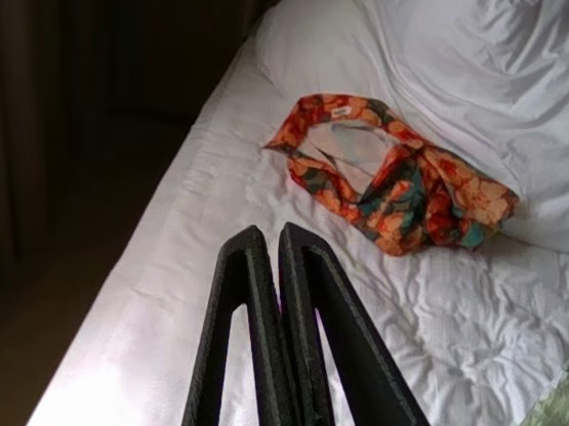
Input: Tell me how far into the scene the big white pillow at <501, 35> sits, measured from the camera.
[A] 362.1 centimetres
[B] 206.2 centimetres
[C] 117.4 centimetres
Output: [C]
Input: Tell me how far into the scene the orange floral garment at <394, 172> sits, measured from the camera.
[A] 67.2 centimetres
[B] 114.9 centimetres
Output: [B]
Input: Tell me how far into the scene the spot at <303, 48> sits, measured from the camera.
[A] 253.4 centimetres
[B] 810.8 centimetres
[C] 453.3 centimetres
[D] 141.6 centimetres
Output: [D]
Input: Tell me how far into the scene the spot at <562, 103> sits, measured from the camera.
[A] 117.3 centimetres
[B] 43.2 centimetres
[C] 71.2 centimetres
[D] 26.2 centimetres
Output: [A]
